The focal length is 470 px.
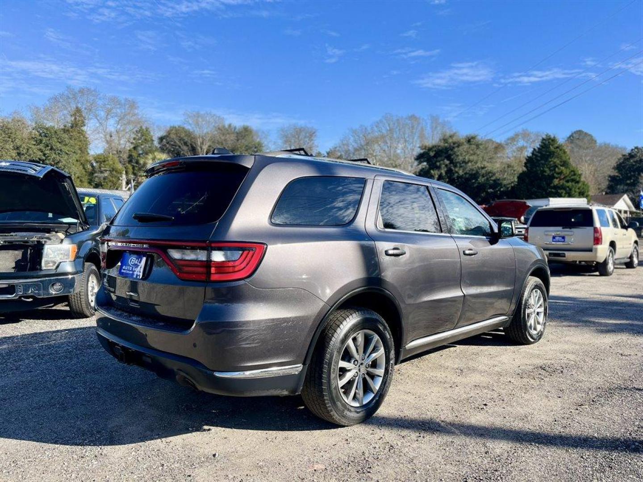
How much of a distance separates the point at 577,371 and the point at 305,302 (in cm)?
304

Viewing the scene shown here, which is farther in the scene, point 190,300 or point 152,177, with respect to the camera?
point 152,177

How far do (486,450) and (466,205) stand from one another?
2519 mm

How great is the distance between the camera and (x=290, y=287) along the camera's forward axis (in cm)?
279

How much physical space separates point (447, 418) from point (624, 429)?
3.87ft

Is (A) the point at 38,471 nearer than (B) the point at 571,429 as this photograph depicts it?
Yes

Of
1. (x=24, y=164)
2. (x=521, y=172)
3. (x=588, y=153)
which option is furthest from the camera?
(x=588, y=153)

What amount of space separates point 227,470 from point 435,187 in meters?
2.90

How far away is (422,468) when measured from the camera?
270 cm

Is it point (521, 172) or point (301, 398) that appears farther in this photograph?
point (521, 172)

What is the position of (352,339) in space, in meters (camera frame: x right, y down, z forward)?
(0.21, 0.68, 3.22)

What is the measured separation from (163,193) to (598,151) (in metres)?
80.4

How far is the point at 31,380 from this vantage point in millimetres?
4066

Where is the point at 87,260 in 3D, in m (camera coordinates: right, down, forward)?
(-3.24, 0.27, 6.49)

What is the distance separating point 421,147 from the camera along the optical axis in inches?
1726

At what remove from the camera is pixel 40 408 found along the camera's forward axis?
3518mm

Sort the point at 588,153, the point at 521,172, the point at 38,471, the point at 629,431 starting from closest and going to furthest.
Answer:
the point at 38,471 → the point at 629,431 → the point at 521,172 → the point at 588,153

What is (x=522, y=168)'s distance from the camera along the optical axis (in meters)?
46.6

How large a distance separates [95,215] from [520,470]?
7248mm

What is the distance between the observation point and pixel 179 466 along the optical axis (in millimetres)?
2721

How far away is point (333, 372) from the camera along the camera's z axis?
3.02 metres

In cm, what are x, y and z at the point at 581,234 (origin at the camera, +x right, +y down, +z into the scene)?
(629, -16, 1131)

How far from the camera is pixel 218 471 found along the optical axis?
2.67 metres
